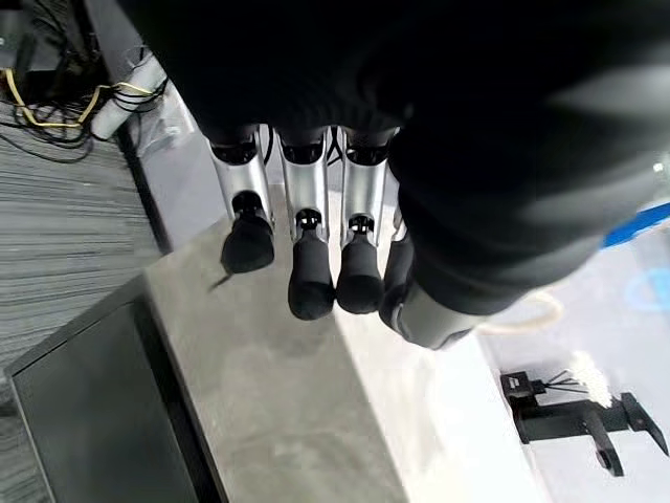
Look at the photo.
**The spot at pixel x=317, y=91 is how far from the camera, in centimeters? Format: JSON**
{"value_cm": 6.7}

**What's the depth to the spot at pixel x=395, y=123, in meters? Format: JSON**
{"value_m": 0.066}

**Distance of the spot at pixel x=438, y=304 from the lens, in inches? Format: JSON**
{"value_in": 3.9}

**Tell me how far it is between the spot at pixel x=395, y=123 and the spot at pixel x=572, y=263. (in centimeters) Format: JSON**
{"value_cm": 4.8}

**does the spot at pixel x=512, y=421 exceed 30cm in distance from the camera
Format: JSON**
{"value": true}

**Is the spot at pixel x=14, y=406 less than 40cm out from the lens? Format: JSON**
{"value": false}

